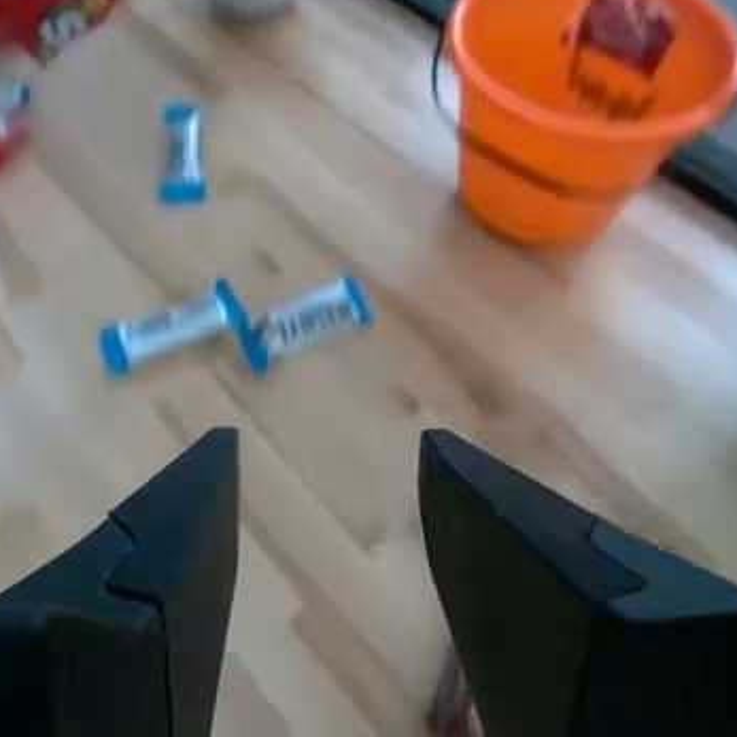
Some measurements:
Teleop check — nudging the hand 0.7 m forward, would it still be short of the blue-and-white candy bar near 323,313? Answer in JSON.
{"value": false}

